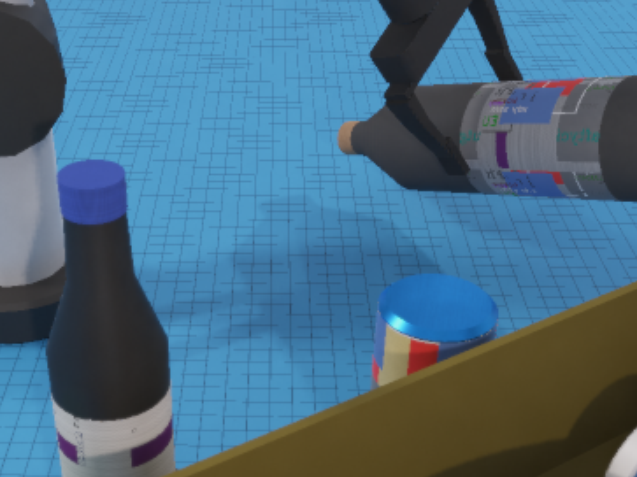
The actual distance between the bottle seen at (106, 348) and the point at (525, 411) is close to 24.8 centimeters.
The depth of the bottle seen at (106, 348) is 46.1 centimeters.
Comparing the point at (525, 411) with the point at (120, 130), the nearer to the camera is the point at (525, 411).
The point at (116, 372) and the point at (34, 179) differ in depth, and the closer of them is the point at (116, 372).
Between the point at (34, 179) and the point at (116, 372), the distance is 27.3 centimeters.
